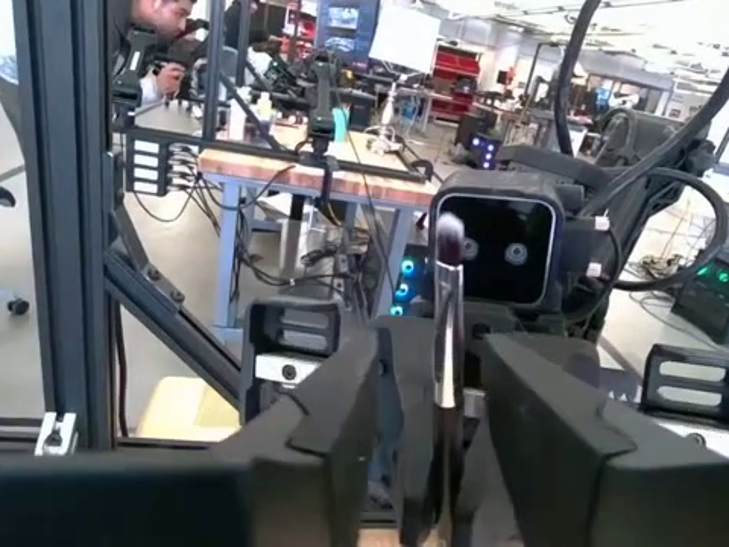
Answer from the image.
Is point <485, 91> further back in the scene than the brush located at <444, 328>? yep
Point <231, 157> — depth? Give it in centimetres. 159.1 cm
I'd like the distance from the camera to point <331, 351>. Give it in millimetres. 203 mm
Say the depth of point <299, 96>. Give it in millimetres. 1888 mm
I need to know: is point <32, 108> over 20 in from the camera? nope
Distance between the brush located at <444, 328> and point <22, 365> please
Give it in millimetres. 2088 mm
